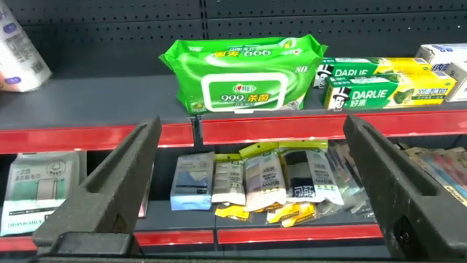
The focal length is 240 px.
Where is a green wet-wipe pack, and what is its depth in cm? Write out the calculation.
Location: (244, 76)
Edge pixels: (177, 78), (315, 72)
Size in pixels = sqrt((315 - 177)**2 + (78 - 72)**2) = 138 px
True size ~ 18.4 cm
Depth = focal length * true size / size in pixels = 240 * 18.4 / 138 = 32.0 cm
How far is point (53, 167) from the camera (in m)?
0.704
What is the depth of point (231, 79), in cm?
31.1
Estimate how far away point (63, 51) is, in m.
0.560
